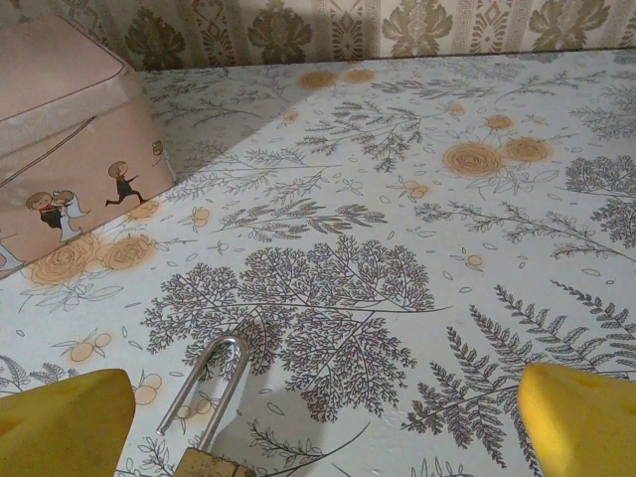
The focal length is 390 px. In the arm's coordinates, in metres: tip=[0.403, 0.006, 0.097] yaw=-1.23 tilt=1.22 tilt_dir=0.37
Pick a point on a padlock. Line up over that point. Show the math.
Padlock: pixel (197, 462)
Going straight down, the gripper lands at: (343, 475)
Offset right in the image ≈ -0.055 m
Offset up in the image ≈ 0.004 m
Image right, in the arm's axes = (cos(yaw), sin(yaw)) = (cos(-1.23), sin(-1.23)) = (0.334, -0.942)
Image up, in the arm's axes = (-sin(yaw), cos(yaw)) = (0.942, 0.334)
Move = offset right · image right + offset up · image up = -0.055 · (0.334, -0.942) + 0.004 · (0.942, 0.334) = (-0.015, 0.053) m
Goal = tip + move = (0.403, 0.006) + (-0.015, 0.053) = (0.388, 0.059) m
Length of the move = √((-0.015)² + 0.053²) = 0.055 m
Lined up before the move (within 0.02 m)? 0.055 ≥ 0.02, so no
